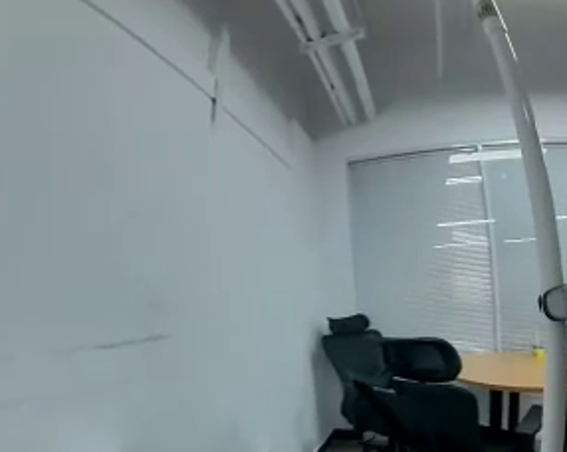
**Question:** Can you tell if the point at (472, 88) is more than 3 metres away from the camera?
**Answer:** Nope.

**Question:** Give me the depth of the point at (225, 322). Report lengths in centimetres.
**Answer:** About 122.5 centimetres.

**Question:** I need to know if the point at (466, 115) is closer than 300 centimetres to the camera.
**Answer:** Yep.

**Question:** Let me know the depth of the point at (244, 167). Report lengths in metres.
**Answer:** About 1.611 metres.

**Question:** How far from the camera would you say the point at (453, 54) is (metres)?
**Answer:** About 2.266 metres.

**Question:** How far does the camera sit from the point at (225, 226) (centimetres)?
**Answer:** About 137.1 centimetres.

